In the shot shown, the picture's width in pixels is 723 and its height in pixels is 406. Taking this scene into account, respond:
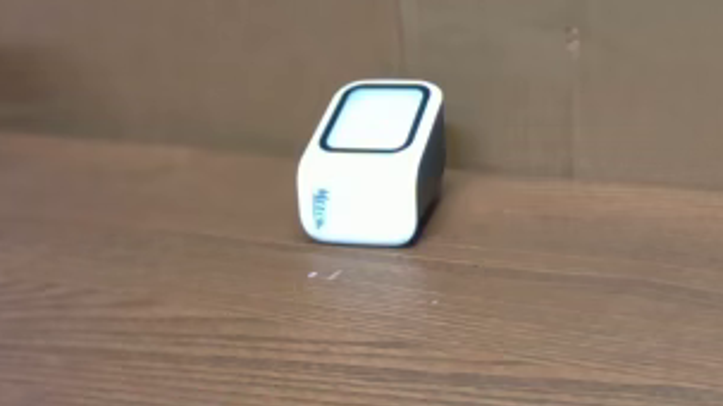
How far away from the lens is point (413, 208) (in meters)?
0.546

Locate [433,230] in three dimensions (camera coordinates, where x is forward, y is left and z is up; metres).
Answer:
(0.580, -0.056, -0.021)

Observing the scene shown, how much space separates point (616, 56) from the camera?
0.581 m

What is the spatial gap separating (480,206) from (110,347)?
11.07 inches

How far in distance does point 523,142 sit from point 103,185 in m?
0.385

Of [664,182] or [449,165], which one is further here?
[449,165]

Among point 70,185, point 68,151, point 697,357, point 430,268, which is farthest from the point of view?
point 68,151

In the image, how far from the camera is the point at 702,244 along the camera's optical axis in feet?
1.660

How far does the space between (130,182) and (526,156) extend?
1.181 ft

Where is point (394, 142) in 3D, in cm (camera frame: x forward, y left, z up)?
(56.6, -2.6, 4.4)

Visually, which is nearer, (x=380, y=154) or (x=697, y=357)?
(x=697, y=357)

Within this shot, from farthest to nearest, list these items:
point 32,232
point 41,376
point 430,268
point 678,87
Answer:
1. point 32,232
2. point 678,87
3. point 430,268
4. point 41,376

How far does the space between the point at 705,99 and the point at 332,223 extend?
297mm

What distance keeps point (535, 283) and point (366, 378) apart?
134mm

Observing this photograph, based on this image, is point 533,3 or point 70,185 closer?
point 533,3

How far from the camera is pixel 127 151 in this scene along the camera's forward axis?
83.8cm

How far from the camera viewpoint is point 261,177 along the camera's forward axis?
2.369 feet

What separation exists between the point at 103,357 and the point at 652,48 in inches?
17.01

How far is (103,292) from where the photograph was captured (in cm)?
56.1

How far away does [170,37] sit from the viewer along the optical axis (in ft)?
2.639

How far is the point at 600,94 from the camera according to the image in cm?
60.1

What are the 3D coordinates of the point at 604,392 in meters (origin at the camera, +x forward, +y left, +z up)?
(0.385, -0.126, -0.098)

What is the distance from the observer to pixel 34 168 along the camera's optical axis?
821 millimetres
